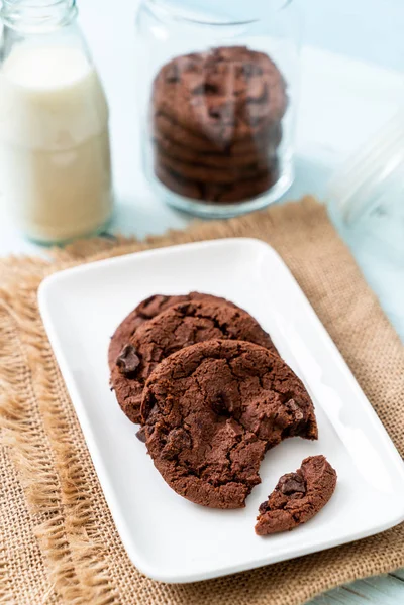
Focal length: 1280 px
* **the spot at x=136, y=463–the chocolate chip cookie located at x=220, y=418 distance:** 4cm
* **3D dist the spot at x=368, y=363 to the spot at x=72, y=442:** 15cm
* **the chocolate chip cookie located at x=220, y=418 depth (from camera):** 56cm
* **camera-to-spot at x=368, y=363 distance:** 62cm
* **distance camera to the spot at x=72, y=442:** 59cm
